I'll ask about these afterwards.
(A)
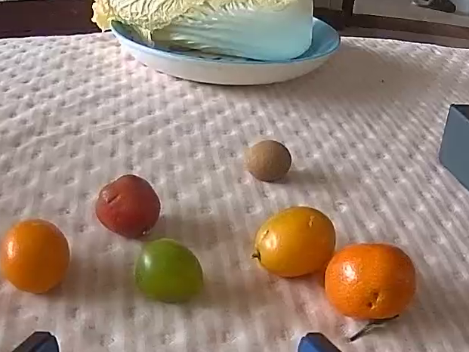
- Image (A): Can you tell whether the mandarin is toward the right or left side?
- Right.
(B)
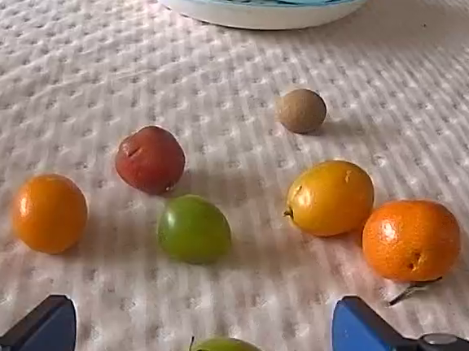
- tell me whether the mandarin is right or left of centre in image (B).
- Right.
